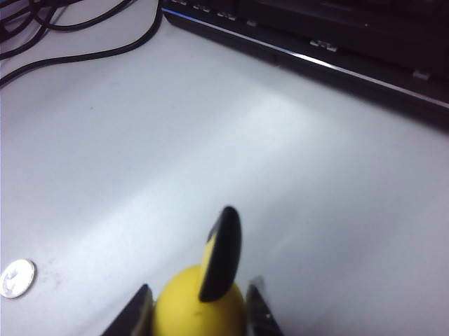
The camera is 5.5 inches above the tabletop.
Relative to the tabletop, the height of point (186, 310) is 2.0 inches.
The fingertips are 1.7 inches off the tabletop.
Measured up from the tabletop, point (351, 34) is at 1.2 inches.
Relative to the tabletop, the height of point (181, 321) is 2.0 inches.
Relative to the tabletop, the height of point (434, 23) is 1.5 inches.
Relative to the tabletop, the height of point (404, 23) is 1.5 inches.
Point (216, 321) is 1.9 inches above the tabletop.
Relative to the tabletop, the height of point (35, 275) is 0.0 inches.
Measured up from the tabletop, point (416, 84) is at 0.9 inches.
